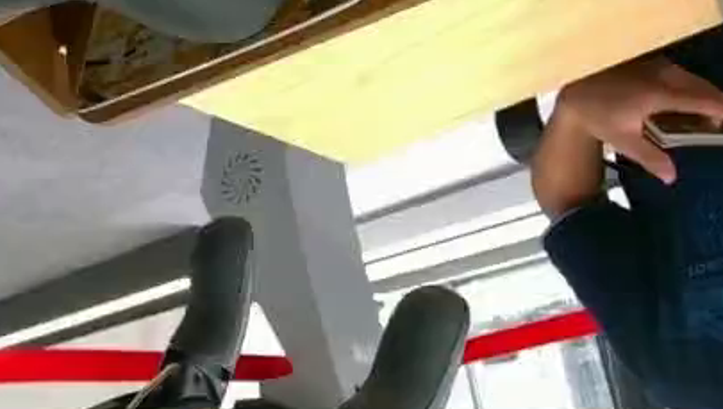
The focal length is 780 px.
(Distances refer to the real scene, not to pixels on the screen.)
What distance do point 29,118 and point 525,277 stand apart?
2.830m

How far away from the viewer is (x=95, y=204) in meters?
2.944

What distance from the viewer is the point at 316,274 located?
4.577ft

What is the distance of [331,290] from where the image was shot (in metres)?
1.417

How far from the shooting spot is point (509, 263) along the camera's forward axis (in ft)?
13.955

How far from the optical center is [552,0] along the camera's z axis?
49.1cm

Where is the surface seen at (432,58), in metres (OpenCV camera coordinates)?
(0.046, -0.098, 0.532)

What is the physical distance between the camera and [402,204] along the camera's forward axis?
3.912m

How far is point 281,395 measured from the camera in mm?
1376

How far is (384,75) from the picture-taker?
54.3 centimetres

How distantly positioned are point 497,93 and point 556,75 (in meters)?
0.045

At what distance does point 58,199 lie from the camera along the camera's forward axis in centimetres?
280.3

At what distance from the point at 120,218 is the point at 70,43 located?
3103mm

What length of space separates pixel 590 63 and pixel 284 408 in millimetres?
936

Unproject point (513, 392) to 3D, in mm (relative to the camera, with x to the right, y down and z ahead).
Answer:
(775, 979, 4070)

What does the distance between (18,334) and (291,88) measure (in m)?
3.272

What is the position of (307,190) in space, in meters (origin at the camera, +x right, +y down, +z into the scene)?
(-0.107, -0.026, 1.493)

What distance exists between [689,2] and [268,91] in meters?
0.279
